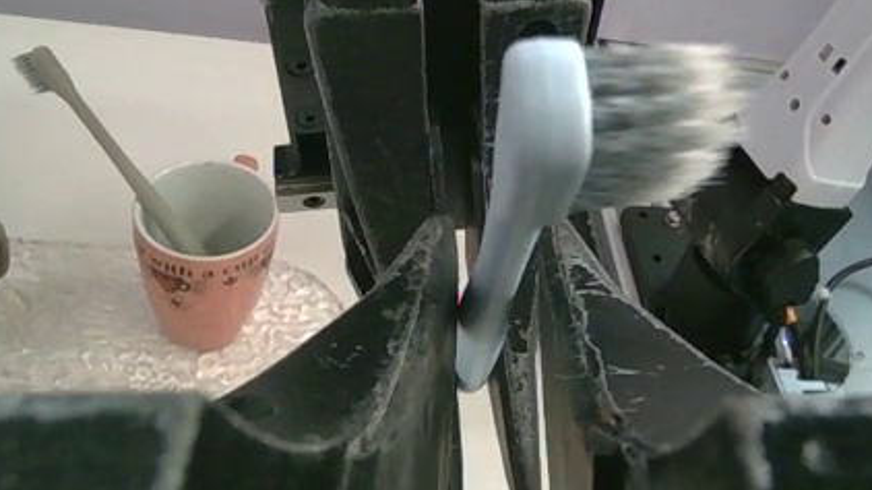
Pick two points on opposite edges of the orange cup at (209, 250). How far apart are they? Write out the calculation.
Real span ≈ 9.8 cm
Endpoints: (196, 164), (224, 346)
Span in pixels = √((224 − 196)² + (346 − 164)²) = 184 px
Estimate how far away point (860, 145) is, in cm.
43.6
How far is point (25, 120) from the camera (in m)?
0.57
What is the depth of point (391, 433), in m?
0.06
